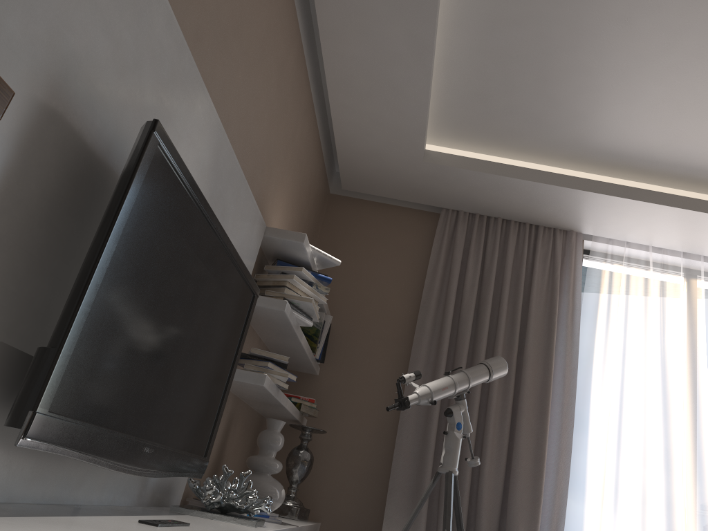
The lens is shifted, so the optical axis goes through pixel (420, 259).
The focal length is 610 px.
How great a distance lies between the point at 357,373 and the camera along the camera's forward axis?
386 centimetres

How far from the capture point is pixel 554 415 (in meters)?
3.69

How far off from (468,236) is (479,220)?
0.14 meters

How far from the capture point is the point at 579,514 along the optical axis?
140 inches

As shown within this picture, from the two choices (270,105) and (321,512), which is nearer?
(270,105)

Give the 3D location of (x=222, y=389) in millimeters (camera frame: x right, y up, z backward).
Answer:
(-687, -451, -2110)

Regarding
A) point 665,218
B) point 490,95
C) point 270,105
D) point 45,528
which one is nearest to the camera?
point 45,528

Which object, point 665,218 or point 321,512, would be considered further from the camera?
point 665,218

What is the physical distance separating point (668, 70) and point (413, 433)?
2.41 metres

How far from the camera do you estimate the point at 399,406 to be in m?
2.83

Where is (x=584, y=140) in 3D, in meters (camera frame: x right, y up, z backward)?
(0.96, 0.69, -3.55)

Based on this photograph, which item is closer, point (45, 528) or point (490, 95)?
point (45, 528)

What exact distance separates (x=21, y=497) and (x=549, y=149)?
3.13m

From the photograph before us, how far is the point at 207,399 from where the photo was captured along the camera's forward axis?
1.97 m

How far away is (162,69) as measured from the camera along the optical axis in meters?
1.57

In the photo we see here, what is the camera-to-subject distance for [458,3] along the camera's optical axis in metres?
2.78

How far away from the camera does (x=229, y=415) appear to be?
9.44 feet

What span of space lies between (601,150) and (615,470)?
1927 millimetres

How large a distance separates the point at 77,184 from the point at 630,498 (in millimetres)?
3408

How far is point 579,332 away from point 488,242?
844mm

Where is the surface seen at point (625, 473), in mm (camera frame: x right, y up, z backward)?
(1217, -1274, -3625)

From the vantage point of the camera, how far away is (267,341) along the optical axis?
10.5ft

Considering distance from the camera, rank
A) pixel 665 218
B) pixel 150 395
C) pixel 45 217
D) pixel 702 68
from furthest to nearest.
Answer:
1. pixel 665 218
2. pixel 702 68
3. pixel 150 395
4. pixel 45 217
